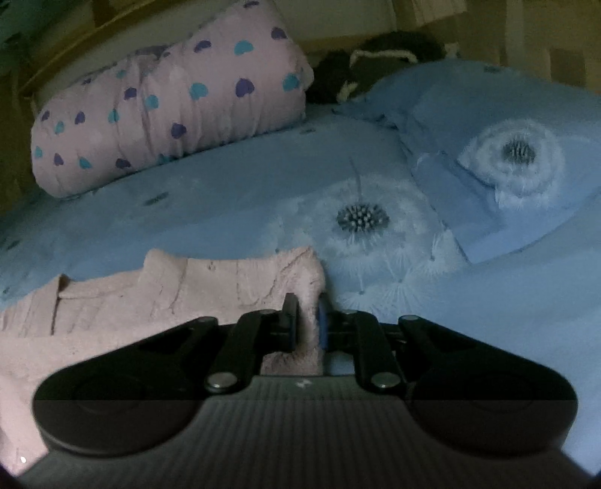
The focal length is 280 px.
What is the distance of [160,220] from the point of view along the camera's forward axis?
355 mm

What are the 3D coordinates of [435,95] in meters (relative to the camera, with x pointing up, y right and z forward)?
(0.228, 0.212, 0.383)

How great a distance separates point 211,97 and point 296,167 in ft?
0.99

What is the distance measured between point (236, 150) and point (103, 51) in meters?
0.98

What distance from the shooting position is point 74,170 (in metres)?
0.56

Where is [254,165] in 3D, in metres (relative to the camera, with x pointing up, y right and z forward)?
(0.117, -0.087, 0.457)

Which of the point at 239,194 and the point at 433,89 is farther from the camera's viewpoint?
the point at 433,89

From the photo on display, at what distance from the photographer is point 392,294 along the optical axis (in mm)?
159

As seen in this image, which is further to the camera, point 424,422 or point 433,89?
point 433,89

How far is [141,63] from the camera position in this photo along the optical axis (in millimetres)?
538

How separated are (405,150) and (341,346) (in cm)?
32.5

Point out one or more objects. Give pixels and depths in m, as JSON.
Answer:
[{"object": "blue dandelion-print pillow", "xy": [507, 158], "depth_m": 0.197}]

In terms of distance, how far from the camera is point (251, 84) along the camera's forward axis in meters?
0.53

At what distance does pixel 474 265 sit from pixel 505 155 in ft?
0.41

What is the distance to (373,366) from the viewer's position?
0.06 m

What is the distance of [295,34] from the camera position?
91.0 centimetres

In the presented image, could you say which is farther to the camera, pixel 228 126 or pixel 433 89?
pixel 228 126

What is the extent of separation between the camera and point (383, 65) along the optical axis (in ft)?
2.41
